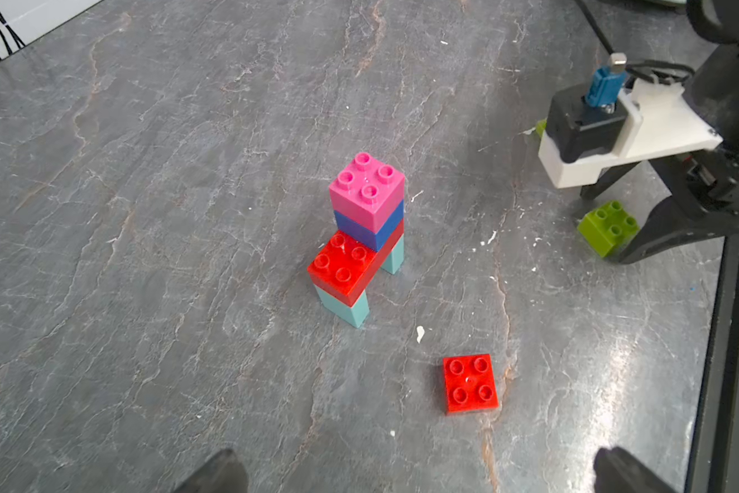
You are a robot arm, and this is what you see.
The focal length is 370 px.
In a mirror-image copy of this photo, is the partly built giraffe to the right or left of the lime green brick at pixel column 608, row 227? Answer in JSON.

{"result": "right"}

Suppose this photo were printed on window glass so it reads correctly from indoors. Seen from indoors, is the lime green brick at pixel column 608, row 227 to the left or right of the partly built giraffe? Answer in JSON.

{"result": "right"}

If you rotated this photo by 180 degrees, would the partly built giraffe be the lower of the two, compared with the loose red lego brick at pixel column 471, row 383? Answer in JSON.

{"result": "yes"}

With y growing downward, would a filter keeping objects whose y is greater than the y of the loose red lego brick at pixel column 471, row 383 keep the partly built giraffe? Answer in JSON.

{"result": "no"}

